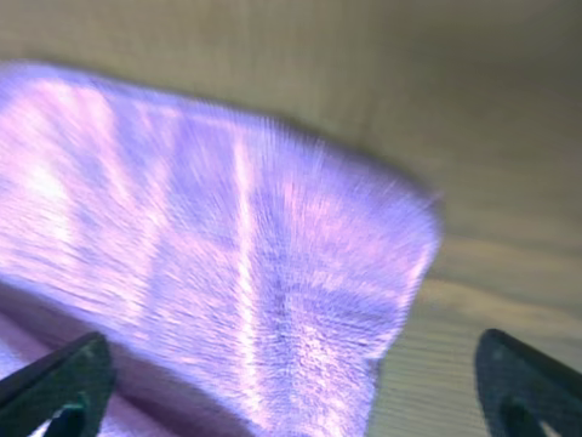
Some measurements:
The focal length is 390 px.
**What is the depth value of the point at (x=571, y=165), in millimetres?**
The depth is 204 millimetres.

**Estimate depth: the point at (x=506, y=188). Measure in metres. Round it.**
Roughly 0.21 metres from the viewpoint.

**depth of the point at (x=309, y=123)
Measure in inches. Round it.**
Around 9 inches.

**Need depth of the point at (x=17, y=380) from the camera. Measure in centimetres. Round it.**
Approximately 7 centimetres.

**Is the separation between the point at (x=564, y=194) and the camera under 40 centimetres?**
Yes

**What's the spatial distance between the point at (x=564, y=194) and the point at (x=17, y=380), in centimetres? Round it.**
Straight line: 24 centimetres.

